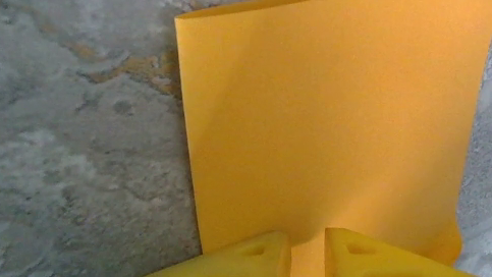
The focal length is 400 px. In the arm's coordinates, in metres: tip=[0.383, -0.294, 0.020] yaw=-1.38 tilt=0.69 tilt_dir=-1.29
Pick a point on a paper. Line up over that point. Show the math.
Paper: pixel (329, 99)
Going straight down, the gripper lands at: (296, 245)
Gap right in the picture ≈ 0.008 m
Gap up in the picture ≈ 0.036 m
Picture right, in the arm's axes = (cos(yaw), sin(yaw)) = (cos(-1.38), sin(-1.38)) = (0.190, -0.982)
Picture up, in the arm's axes = (-sin(yaw), cos(yaw)) = (0.982, 0.190)
Move = gap right × picture right + gap up × picture up = 0.008 × (0.190, -0.982) + 0.036 × (0.982, 0.190) = (0.037, -0.001) m
Target = tip + move = (0.383, -0.294) + (0.037, -0.001) = (0.420, -0.295) m
Distance to move = √(0.037² + (-0.001)²) = 0.037 m
Lined up before moving (within 0.02 m)? 0.037 ≥ 0.02, so no
